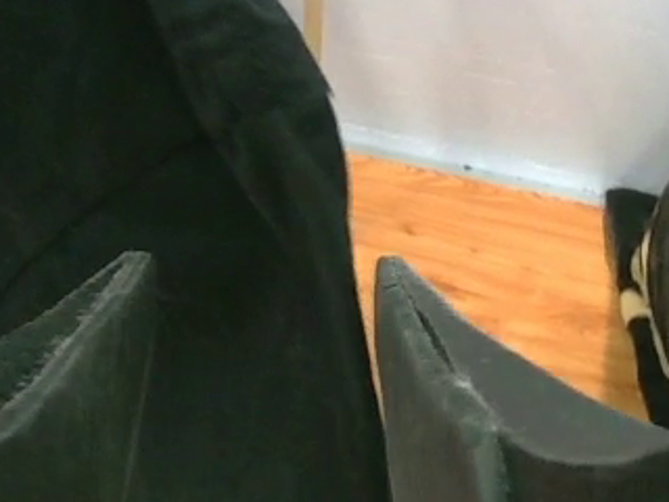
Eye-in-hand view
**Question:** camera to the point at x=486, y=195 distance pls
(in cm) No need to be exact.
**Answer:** 73 cm

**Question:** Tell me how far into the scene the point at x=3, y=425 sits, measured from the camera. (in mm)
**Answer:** 76 mm

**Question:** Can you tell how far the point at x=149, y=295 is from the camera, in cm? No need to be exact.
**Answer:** 15 cm

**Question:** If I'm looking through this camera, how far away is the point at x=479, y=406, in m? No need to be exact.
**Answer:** 0.08 m

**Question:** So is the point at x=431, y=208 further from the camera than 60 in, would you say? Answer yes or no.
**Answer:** no

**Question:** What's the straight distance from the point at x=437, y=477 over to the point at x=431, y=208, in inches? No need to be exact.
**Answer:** 25 in

